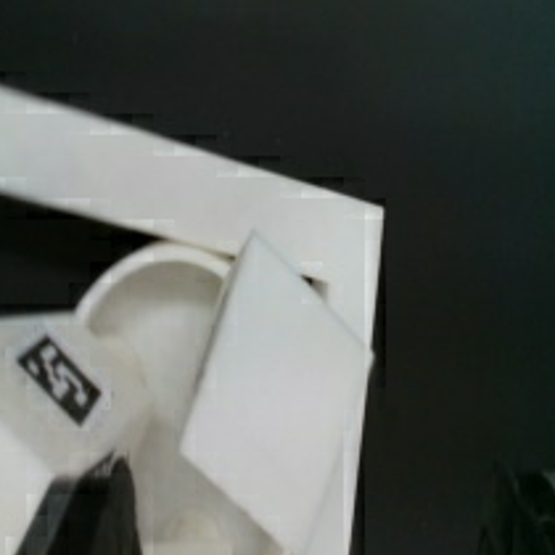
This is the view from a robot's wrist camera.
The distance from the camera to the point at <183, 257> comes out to 156 mm.
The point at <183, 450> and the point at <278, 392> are 23 mm apart.
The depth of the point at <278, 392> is 98 mm.
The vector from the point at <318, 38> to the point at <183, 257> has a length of 82 mm.
